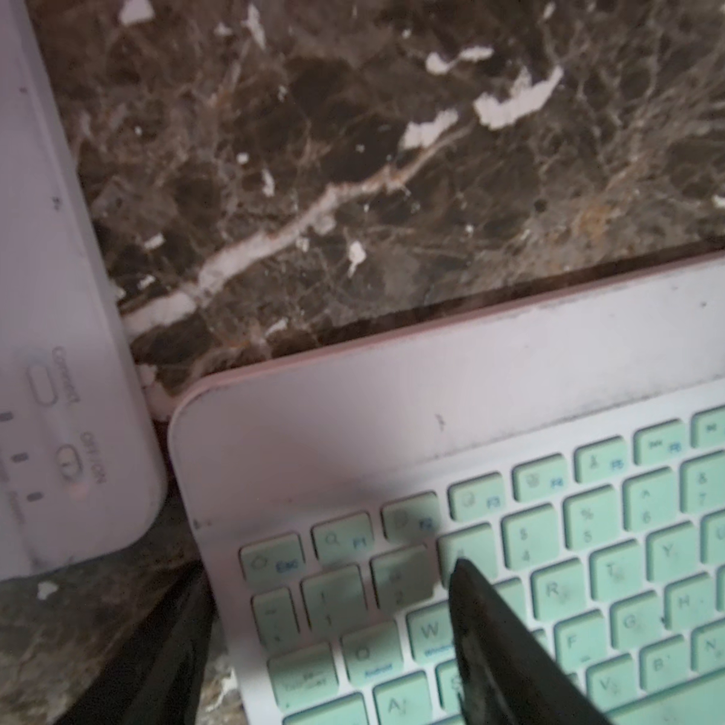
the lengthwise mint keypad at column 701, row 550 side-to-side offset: Right by 4 inches.
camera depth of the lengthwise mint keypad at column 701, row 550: 4 inches.
